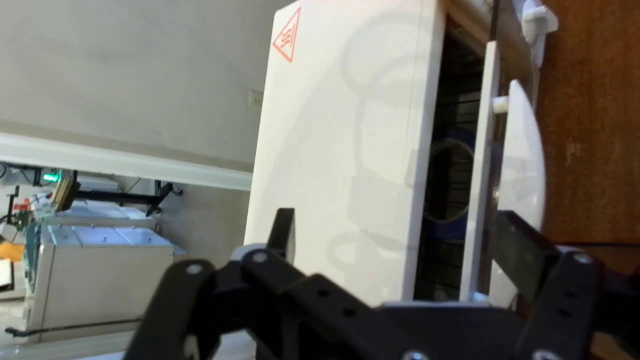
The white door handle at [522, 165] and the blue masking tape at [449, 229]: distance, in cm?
Roughly 15 cm in a straight line.

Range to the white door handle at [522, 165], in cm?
The white door handle at [522, 165] sits about 21 cm away.

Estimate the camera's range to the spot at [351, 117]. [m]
It's 0.30 m away.

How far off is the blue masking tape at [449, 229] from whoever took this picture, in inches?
Depth: 13 in.

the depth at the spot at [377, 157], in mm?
Approximately 270 mm.

